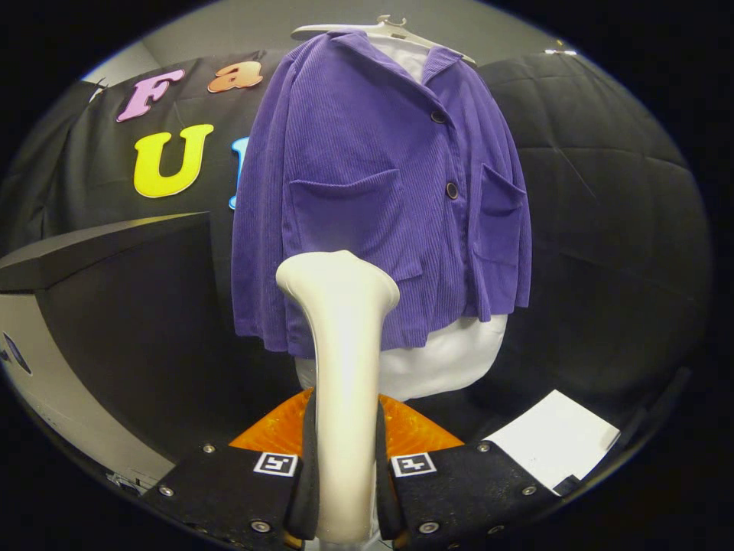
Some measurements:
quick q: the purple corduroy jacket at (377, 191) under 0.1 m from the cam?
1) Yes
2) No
2
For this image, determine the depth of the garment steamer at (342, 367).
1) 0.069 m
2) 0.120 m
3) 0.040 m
2
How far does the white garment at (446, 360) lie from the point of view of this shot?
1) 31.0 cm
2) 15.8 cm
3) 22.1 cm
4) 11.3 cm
1
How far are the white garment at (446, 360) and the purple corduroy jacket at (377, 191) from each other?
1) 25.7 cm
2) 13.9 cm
1
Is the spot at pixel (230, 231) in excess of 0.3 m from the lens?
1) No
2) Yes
2
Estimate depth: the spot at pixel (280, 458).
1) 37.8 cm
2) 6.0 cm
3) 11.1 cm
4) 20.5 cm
2
